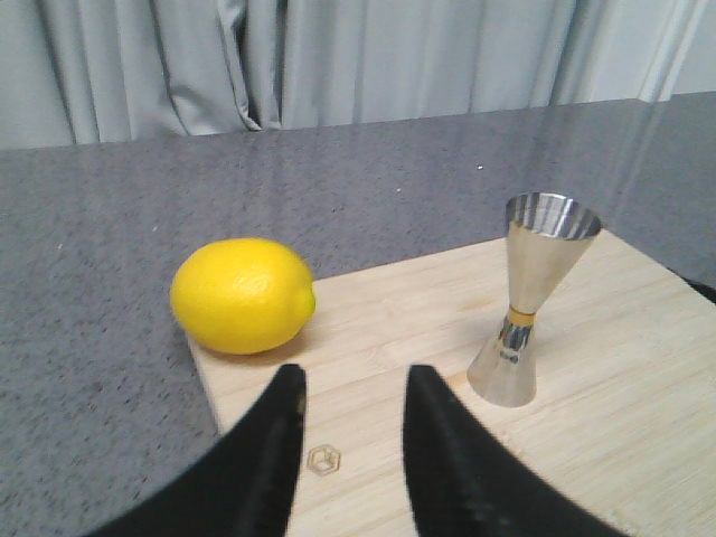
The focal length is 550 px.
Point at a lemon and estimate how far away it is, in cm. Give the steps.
Location: (242, 299)
Edge pixels: (171, 305), (311, 287)
Apparent size = sqrt((311 - 171)^2 + (305 - 287)^2) = 141 px
True size: about 8.0 cm
Depth = focal length * true size / apparent size = 550 * 8.0 / 141 = 31.2 cm
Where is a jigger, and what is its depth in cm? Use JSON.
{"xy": [550, 228], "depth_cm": 28.5}
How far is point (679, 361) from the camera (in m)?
0.364
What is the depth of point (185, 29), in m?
0.582
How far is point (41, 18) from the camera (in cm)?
53.9
